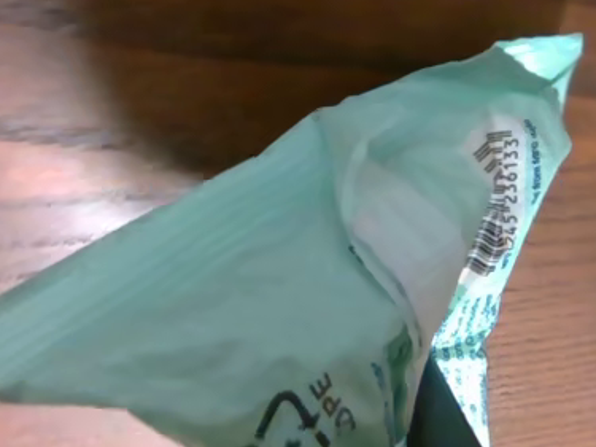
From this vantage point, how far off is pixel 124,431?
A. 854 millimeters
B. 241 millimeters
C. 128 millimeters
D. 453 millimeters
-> C. 128 millimeters
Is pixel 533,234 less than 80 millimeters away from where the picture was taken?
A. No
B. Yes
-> A. No
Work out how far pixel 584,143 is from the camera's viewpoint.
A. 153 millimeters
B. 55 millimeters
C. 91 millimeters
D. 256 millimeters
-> C. 91 millimeters
